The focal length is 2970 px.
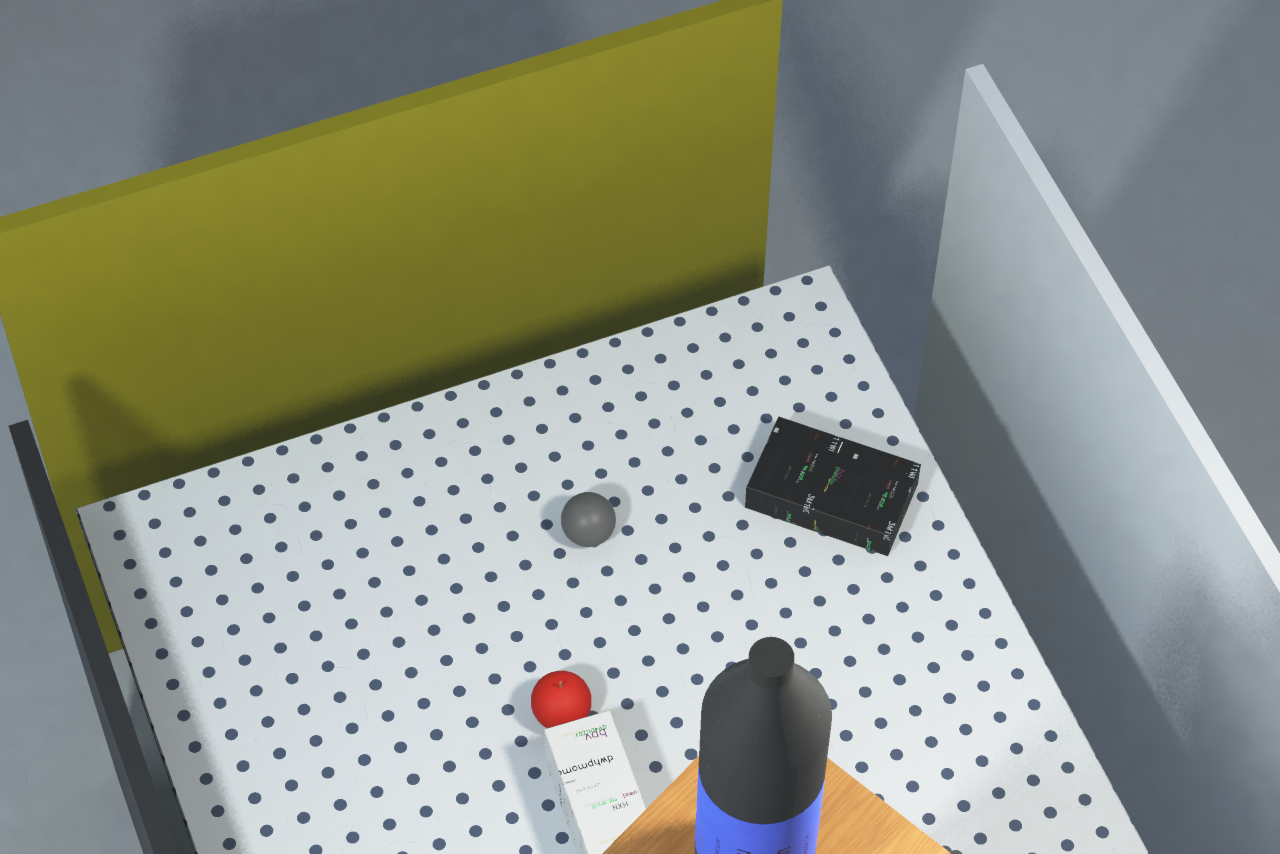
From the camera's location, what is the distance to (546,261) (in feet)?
11.078

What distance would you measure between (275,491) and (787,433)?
53.7cm

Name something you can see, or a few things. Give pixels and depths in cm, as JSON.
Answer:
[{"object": "ball", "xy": [588, 519], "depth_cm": 301.8}, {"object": "box", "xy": [832, 486], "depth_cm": 305.5}]

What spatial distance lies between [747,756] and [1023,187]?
3.976ft

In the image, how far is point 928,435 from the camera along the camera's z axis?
3598 millimetres

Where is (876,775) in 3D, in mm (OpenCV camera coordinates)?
(233, 343, 2918)

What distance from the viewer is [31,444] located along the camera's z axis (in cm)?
293.4

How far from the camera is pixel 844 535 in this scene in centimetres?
305.6

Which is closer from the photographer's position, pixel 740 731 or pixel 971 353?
pixel 740 731

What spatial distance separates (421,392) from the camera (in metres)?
3.491

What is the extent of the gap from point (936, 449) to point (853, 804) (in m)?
1.411

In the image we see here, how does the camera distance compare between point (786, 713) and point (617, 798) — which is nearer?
point (786, 713)

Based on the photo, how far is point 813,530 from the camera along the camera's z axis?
3.072 m

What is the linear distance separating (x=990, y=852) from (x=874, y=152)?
1.489 m

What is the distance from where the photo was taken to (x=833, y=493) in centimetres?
305.1

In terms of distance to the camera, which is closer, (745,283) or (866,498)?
(866,498)

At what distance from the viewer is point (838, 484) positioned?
305.7 centimetres

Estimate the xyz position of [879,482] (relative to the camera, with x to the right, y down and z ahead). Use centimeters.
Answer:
(24.7, 5.7, 305.8)
